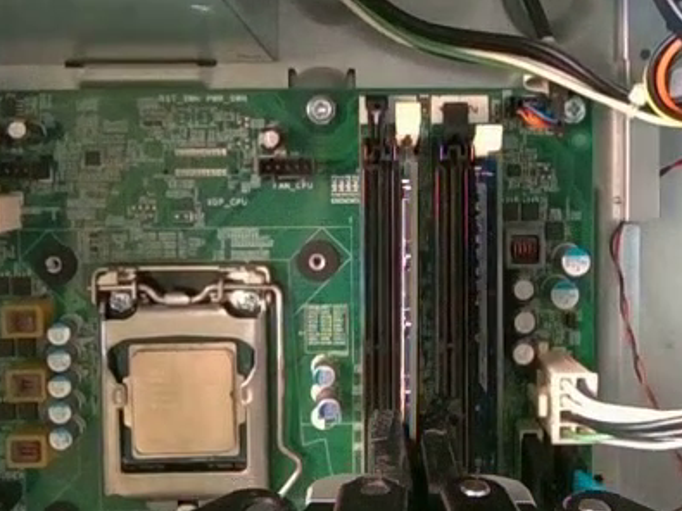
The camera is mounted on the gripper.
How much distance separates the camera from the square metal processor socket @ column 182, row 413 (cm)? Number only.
19.2

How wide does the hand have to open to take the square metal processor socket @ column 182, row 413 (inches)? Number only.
1.2

